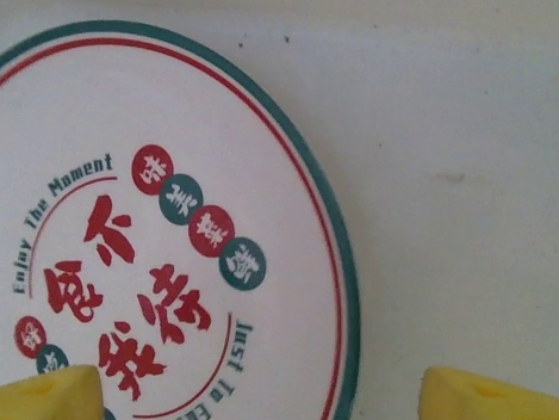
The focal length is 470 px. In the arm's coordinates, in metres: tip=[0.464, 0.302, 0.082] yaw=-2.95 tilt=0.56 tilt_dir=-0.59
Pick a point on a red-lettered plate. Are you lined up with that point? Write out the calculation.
Red-lettered plate: pixel (132, 254)
Going straight down, the gripper lands at: (325, 328)
Error right in the image ≈ -0.068 m
Error up in the image ≈ 0.017 m
Image right, in the arm's axes = (cos(yaw), sin(yaw)) = (cos(-2.95), sin(-2.95)) = (-0.982, -0.190)
Image up, in the arm's axes = (-sin(yaw), cos(yaw)) = (0.190, -0.982)
Move = error right × image right + error up × image up = -0.068 × (-0.982, -0.190) + 0.017 × (0.190, -0.982) = (0.070, -0.004) m
Goal = tip + move = (0.464, 0.302) + (0.070, -0.004) = (0.534, 0.298) m
Length of the move = √(0.070² + (-0.004)²) = 0.070 m
Lined up (within 0.02 m)? 0.070 ≥ 0.02, so no
